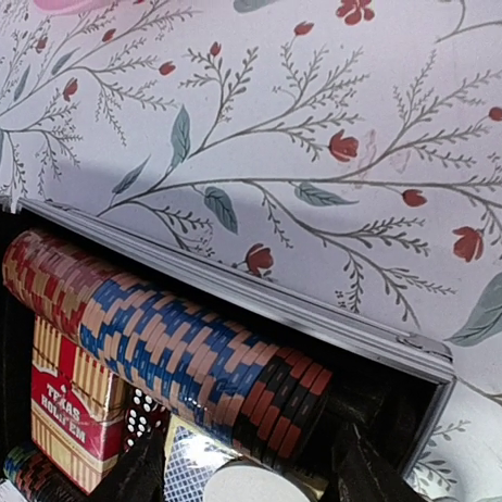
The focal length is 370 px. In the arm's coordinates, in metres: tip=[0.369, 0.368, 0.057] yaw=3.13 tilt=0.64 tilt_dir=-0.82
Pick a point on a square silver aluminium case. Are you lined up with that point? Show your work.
Square silver aluminium case: pixel (362, 341)
Where the gripper would land if lowered vertically: (256, 441)
Offset right in the picture: about 0.027 m
Offset up in the picture: about 0.029 m
Picture right, in the arm's axes = (cos(yaw), sin(yaw)) = (cos(3.13), sin(3.13)) = (-1.000, 0.012)
Picture up, in the arm's axes = (-sin(yaw), cos(yaw)) = (-0.012, -1.000)
Move = offset right * picture right + offset up * picture up = 0.027 * (-1.000, 0.012) + 0.029 * (-0.012, -1.000) = (-0.027, -0.029) m
Goal = tip + move = (0.369, 0.368) + (-0.027, -0.029) = (0.342, 0.339) m
Distance to move = sqrt((-0.027)^2 + (-0.029)^2) = 0.040 m
Lined up (within 0.02 m)? 0.040 >= 0.02, so no
